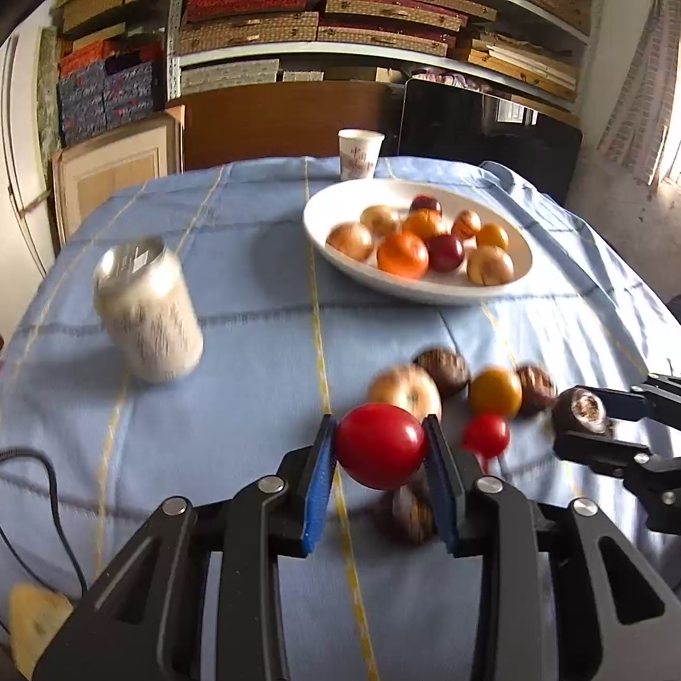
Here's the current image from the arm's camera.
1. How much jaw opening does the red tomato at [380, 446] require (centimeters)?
3.2 cm
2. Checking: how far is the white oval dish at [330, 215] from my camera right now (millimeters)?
343 mm
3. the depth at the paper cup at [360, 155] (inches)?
17.1 in
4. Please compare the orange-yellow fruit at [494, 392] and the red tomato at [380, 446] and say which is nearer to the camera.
The red tomato
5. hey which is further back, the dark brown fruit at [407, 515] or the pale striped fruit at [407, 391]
The pale striped fruit
